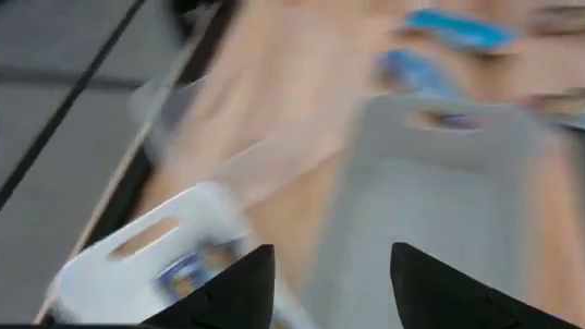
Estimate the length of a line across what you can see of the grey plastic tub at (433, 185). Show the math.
Actual span ~ 16.8 cm
Opposite edges: (335, 198), (528, 258)
Span in pixels = sqrt((528 - 335)**2 + (258 - 198)**2) = 202 px
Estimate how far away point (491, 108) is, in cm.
26.6
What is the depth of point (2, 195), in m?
1.543
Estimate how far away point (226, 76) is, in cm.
44.4
